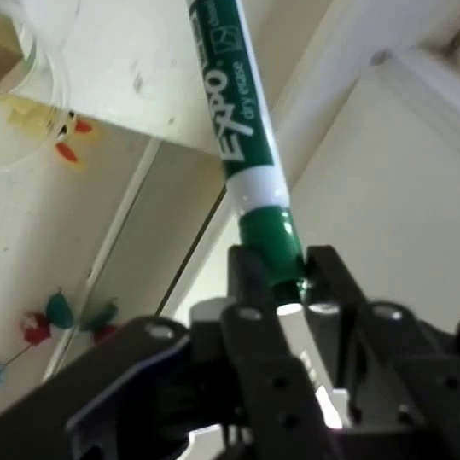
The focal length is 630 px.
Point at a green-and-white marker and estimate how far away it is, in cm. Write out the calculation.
Position in the image: (235, 107)
Edge pixels: (214, 127), (268, 114)
Size in the image = sqrt((268 - 214)**2 + (127 - 114)**2) = 56 px
Actual size ~ 1.7 cm
Distance from the camera = focal length * actual size / size in the image = 630 * 1.7 / 56 = 19.1 cm
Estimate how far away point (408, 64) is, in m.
0.450
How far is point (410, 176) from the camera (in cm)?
43.0
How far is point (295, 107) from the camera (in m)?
0.475
